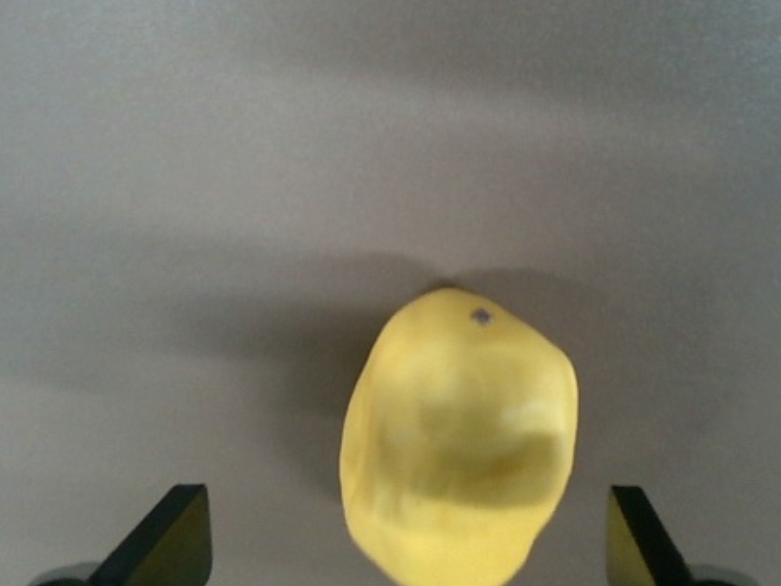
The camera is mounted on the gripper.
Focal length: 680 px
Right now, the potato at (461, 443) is 0.03 m from the gripper tips.
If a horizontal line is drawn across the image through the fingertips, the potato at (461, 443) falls above it.
